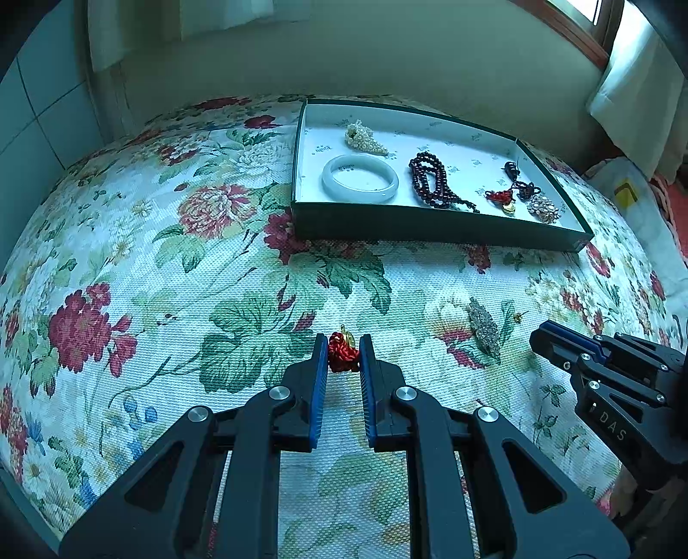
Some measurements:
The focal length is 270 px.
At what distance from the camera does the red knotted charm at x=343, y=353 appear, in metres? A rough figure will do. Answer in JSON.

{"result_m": 0.11}

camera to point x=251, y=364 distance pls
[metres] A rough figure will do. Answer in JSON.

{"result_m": 0.14}

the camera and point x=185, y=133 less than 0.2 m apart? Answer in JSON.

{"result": false}

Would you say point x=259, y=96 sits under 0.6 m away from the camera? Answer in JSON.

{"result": true}

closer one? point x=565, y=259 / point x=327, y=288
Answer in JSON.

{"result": "point x=327, y=288"}

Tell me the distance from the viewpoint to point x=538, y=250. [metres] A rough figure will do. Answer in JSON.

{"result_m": 0.22}

